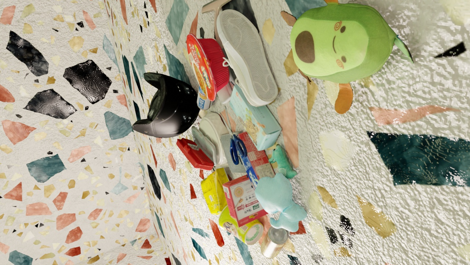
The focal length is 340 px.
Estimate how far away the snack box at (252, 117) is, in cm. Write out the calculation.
Opposite edges: (234, 85), (273, 144)
Physical span ≈ 18.5 cm
Span in the image = √((273 − 234)² + (144 − 85)²) = 71 px
Depth = focal length × physical span ÷ span in the image = 340 × 18.5 ÷ 71 = 88.6 cm
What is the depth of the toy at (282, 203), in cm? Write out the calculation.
Opposite edges: (265, 176), (295, 231)
Physical span ≈ 15.7 cm
Span in the image = √((295 − 265)² + (231 − 176)²) = 63 px
Depth = focal length × physical span ÷ span in the image = 340 × 15.7 ÷ 63 = 84.7 cm
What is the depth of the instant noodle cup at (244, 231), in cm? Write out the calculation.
Opposite edges: (219, 216), (261, 235)
Physical span ≈ 15.2 cm
Span in the image = √((261 − 219)² + (235 − 216)²) = 46 px
Depth = focal length × physical span ÷ span in the image = 340 × 15.2 ÷ 46 = 112.3 cm
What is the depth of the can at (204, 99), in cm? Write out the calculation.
Opposite edges: (199, 86), (206, 109)
Physical span ≈ 8.0 cm
Span in the image = √((206 − 199)² + (109 − 86)²) = 24 px
Depth = focal length × physical span ÷ span in the image = 340 × 8.0 ÷ 24 = 113.3 cm
